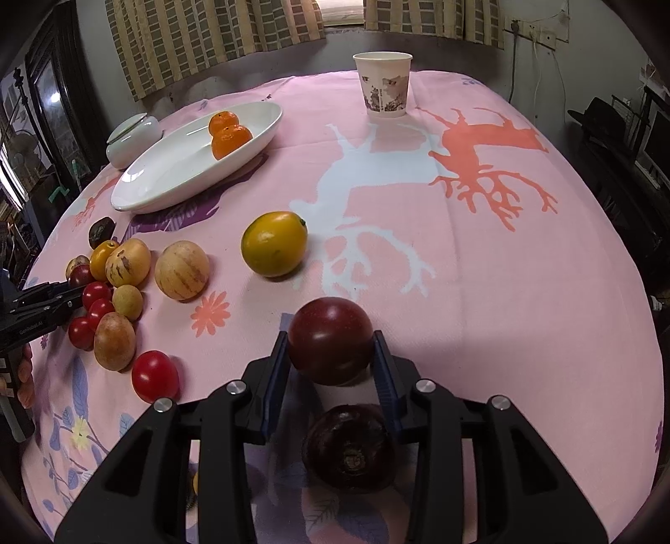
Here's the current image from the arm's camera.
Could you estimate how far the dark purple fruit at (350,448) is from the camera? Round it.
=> 3 inches
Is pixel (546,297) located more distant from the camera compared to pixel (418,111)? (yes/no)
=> no
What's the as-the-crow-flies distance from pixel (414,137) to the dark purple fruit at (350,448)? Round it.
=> 11 inches
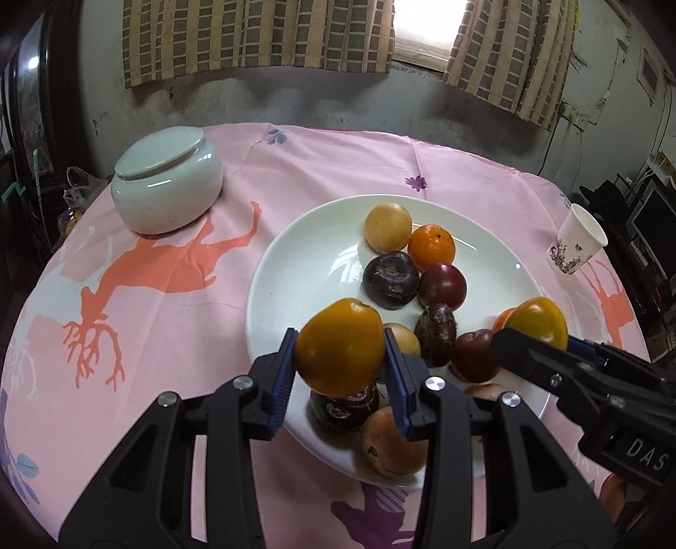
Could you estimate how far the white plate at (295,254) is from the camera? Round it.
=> 8 inches
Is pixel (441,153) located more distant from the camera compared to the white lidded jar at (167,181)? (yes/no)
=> yes
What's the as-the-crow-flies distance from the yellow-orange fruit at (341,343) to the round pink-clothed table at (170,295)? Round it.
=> 7 inches
